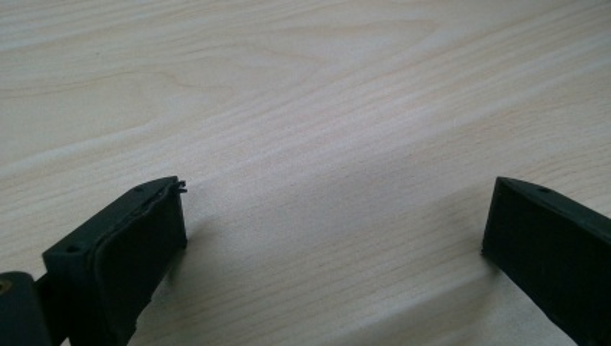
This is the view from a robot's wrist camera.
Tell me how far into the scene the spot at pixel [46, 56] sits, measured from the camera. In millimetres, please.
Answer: Its depth is about 134 millimetres.
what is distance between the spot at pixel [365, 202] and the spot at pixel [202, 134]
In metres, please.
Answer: Approximately 0.064 metres.
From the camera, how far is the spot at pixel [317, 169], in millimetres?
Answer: The spot at pixel [317, 169] sits about 109 millimetres away.
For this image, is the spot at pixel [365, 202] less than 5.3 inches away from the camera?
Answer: Yes.
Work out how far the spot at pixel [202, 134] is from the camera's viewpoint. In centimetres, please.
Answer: Somewhere near 11.6 centimetres.
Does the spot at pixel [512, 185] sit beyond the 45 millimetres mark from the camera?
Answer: Yes.
